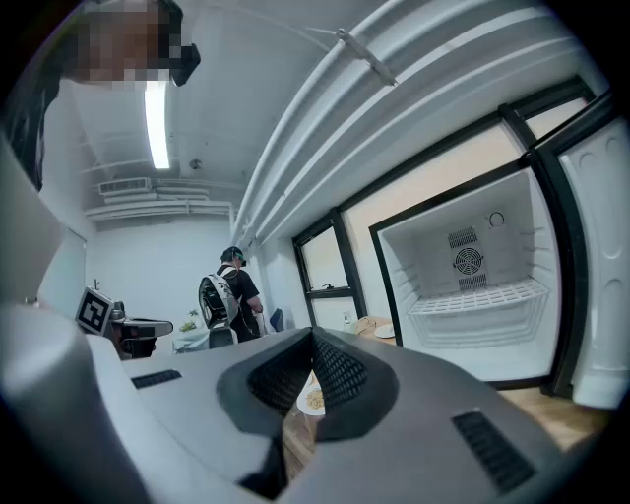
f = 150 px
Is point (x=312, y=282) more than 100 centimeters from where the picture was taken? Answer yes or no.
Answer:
yes
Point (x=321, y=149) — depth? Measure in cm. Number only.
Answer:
97.0
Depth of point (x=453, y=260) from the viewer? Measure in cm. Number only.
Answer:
37.2
